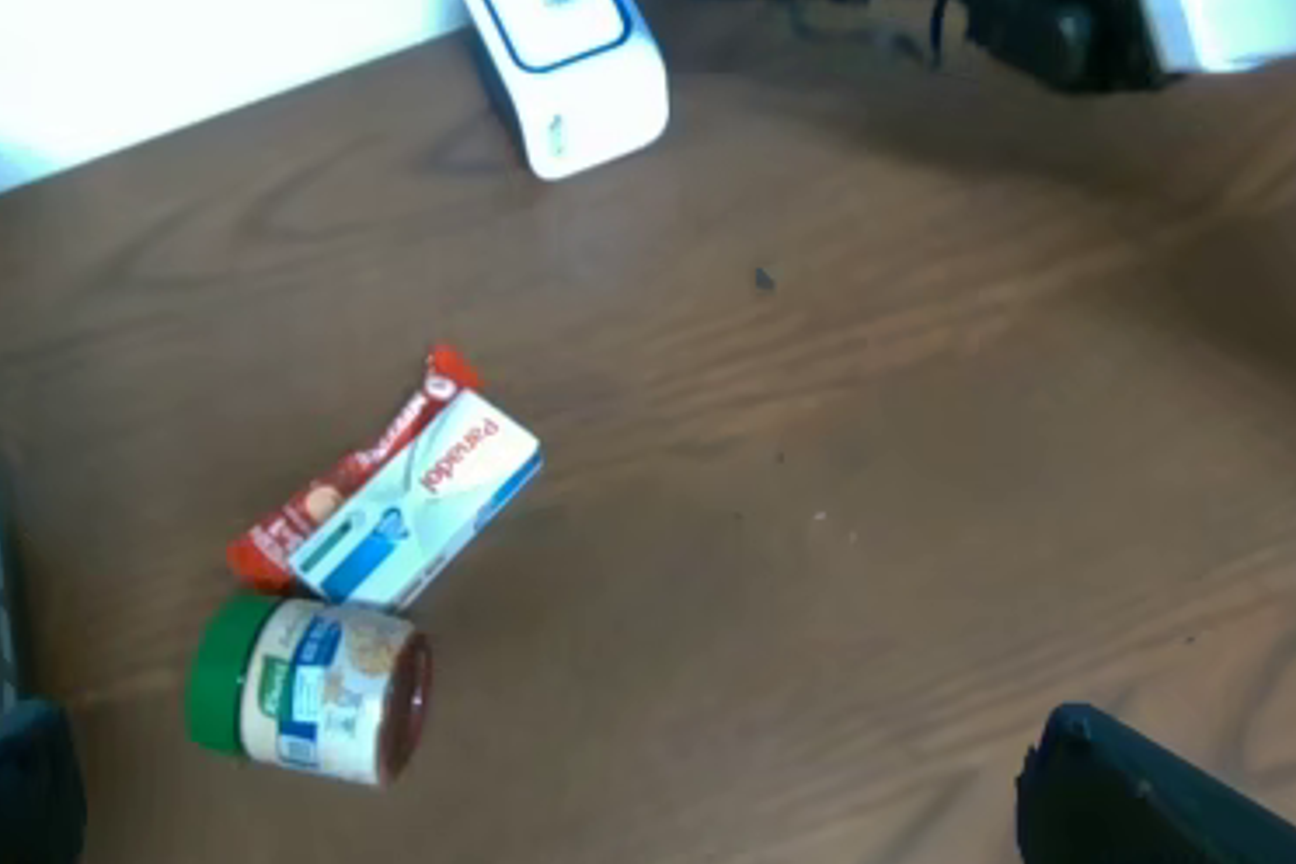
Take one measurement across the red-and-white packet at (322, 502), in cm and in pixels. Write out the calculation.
True size ≈ 15.5 cm
Edge pixels: (243, 581), (465, 360)
Size in the image = √((465 − 243)² + (581 − 360)²) = 313 px
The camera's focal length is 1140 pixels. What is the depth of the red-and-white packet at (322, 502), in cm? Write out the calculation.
Depth = focal length × true size ÷ size in the image = 1140 × 15.5 ÷ 313 = 56.5 cm
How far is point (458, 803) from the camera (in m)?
0.48
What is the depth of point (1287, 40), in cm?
36.8
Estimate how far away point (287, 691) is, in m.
0.45
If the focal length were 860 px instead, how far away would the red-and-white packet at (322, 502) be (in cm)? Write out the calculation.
Depth = focal length × true size ÷ size in the image = 860 × 15.5 ÷ 313 = 42.6 cm
